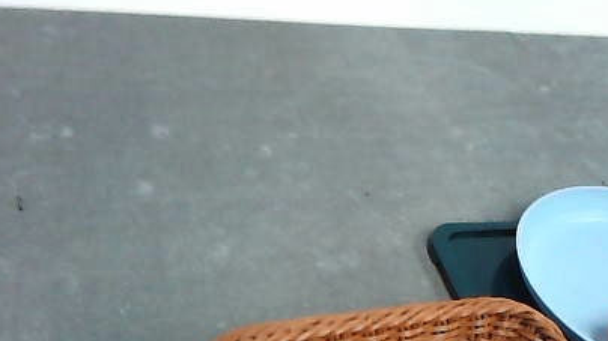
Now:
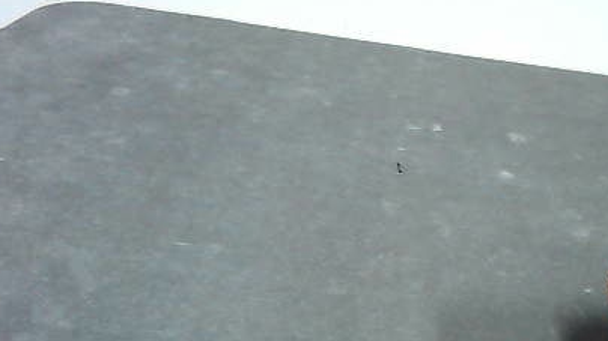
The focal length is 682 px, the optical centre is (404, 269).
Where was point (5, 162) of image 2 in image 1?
out of view
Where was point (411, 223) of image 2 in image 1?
[32, 282]
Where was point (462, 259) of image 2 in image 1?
[90, 319]
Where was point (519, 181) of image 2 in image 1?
[159, 194]
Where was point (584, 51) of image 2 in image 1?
out of view
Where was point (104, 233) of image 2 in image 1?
out of view
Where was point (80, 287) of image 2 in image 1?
out of view
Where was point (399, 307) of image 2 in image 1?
out of view
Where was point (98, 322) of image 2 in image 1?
out of view
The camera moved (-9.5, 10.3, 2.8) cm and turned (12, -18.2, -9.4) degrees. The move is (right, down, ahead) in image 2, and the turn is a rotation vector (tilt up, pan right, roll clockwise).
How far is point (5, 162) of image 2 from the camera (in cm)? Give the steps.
In image 1: out of view, so can't triangulate
Estimated depth ≈ 41.3 cm
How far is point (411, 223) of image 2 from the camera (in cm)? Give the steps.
In image 1: (32, 282)
Lens distortion: small
With the camera's turn undone = (32, 282) rotated by (-12, 18.2, 9.4) degrees = (266, 379)
Shift in y = 379 − 223 = 156 px
Pixels from centre = 379 − 269 = 110 px
Depth = (focal length × move down − pixels from centre × move ahead) / shift = (682 × 10.3 − 110 × 2.8) / 156 = (7024.6 − 308) / 156 = 6716.6 / 156 = 43.1 cm
